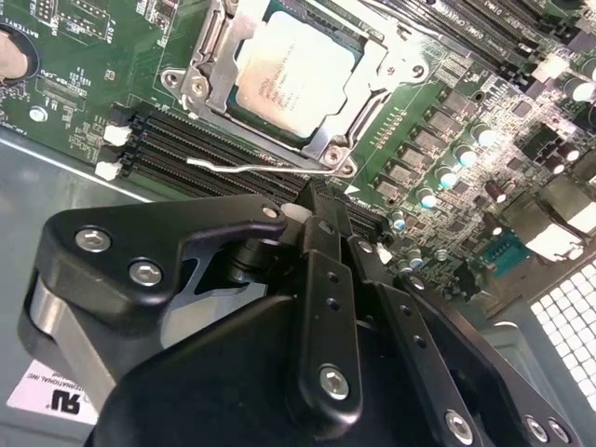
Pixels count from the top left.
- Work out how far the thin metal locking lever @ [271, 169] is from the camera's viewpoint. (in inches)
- I'd say 7.5 inches.
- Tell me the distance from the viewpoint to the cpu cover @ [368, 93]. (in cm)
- I'd estimate 16.2 centimetres.
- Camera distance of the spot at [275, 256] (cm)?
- It's 11.0 centimetres away.
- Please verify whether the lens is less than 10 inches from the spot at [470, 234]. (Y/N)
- Y
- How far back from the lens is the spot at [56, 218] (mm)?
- Looks like 70 millimetres.
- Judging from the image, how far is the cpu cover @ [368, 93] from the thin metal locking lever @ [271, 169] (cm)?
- My estimate is 6.0 centimetres.
